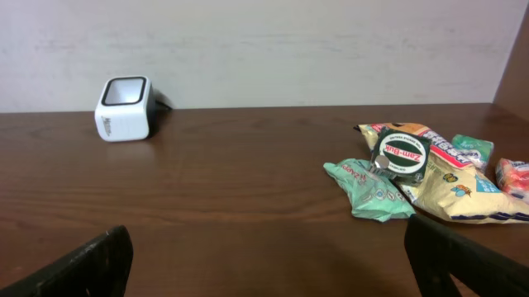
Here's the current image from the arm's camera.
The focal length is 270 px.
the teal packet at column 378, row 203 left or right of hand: Right
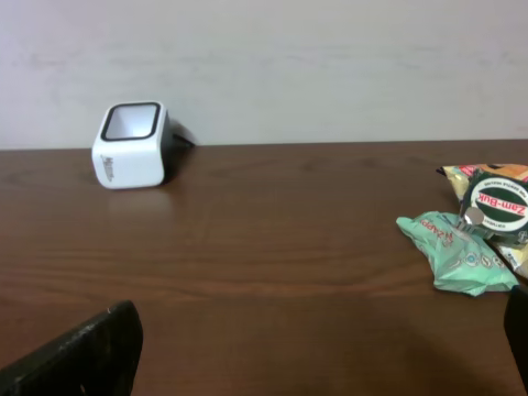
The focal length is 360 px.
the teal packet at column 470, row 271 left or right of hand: Right
